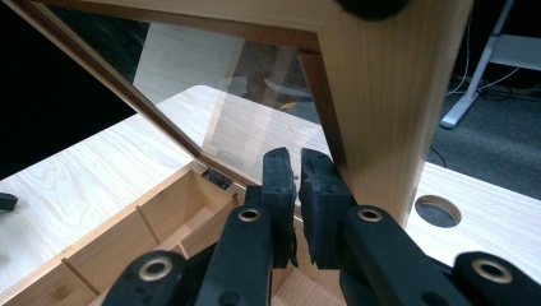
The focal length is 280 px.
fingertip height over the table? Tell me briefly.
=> The drop is 20.4 cm.
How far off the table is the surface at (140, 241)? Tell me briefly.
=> It's 3.5 cm up.
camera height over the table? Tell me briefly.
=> It's 28.2 cm up.
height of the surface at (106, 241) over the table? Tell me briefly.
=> It's 6.5 cm up.
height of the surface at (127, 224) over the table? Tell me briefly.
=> It's 6.7 cm up.
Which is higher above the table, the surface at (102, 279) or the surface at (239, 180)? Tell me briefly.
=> It's the surface at (239, 180).
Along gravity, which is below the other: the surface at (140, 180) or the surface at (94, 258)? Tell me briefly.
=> The surface at (140, 180) is lower.
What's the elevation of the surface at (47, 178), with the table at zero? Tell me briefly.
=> Its height is 0.0 cm.
